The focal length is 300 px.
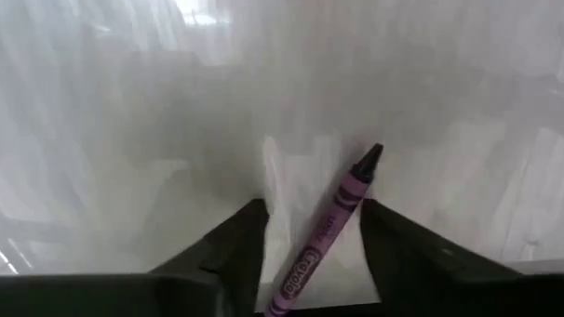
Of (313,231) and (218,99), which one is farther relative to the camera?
(313,231)

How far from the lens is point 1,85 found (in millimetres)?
73

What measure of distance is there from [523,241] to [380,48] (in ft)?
0.314

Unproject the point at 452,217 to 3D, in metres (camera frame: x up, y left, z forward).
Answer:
(-0.020, -0.059, 0.103)

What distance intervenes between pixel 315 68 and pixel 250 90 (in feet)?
0.057

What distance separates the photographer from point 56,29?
2.68 inches

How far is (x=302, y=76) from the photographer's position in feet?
0.253

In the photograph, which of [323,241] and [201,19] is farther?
[323,241]

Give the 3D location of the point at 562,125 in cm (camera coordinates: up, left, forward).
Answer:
(1.0, -8.5, 8.9)

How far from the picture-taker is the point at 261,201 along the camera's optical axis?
3.75 inches

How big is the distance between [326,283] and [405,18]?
0.093 metres

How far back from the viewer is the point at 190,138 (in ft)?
0.271

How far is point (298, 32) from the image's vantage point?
2.84 inches

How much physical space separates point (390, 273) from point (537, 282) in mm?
44

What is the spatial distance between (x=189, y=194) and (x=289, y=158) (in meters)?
0.032

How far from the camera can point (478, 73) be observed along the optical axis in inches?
3.15

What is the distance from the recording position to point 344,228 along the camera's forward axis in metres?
0.105

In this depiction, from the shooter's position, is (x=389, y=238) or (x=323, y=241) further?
(x=323, y=241)

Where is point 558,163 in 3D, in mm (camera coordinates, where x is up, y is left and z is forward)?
(-2, -90, 96)

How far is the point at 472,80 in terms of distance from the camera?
0.081 meters

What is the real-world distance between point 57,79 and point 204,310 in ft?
0.214
